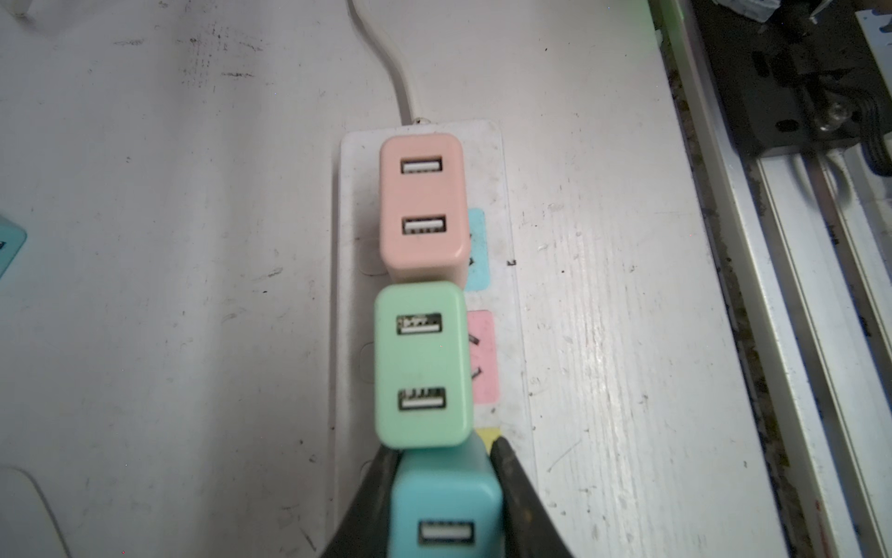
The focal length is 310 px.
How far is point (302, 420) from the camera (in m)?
0.155
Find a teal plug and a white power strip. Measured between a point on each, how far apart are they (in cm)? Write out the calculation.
Teal plug: pixel (447, 491), depth ≈ 7.0 cm
White power strip: pixel (360, 277), depth ≈ 13.5 cm
Offset in the image plane ≈ 5.7 cm
Depth offset = 13.5 − 7.0 = 6.5 cm
Straight-line distance = √(offset in the image plane² + depth offset²) = √(5.7² + 6.5²) = 8.6 cm
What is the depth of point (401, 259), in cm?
8.5
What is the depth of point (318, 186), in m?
0.180
